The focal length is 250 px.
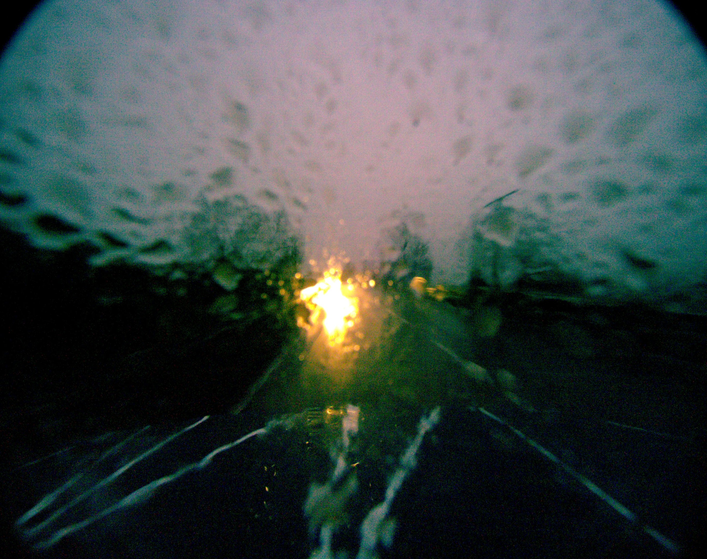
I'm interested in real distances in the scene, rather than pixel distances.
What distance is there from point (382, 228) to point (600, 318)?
204ft

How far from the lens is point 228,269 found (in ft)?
94.8

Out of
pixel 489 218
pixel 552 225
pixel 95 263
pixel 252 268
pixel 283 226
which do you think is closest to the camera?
pixel 95 263

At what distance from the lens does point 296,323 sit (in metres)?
10.2

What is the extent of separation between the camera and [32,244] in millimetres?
7093

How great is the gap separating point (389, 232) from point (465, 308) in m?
56.1

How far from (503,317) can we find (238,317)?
16.3 m

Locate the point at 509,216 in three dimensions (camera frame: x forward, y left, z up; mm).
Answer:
(21889, -13678, 5762)

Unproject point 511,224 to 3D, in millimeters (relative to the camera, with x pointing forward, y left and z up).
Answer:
(35002, -22029, 8124)

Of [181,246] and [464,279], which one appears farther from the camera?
[464,279]

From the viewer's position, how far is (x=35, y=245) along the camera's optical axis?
7150mm

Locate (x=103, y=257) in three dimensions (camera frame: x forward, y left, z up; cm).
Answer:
(923, 935, 92)

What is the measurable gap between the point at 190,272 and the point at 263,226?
9380mm

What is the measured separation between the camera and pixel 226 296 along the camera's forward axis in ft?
71.3

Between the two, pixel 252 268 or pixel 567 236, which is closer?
pixel 252 268

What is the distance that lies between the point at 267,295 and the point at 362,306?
3424cm

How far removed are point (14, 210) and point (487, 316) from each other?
94.4 ft

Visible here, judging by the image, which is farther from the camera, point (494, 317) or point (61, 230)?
point (61, 230)

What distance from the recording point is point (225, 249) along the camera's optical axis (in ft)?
79.2

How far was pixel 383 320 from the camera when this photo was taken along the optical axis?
30.9 ft

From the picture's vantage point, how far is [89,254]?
28.7 feet

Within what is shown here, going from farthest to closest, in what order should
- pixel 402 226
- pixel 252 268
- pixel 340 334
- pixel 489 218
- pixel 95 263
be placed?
1. pixel 402 226
2. pixel 252 268
3. pixel 489 218
4. pixel 95 263
5. pixel 340 334

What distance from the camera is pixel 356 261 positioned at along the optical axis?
74.9 metres
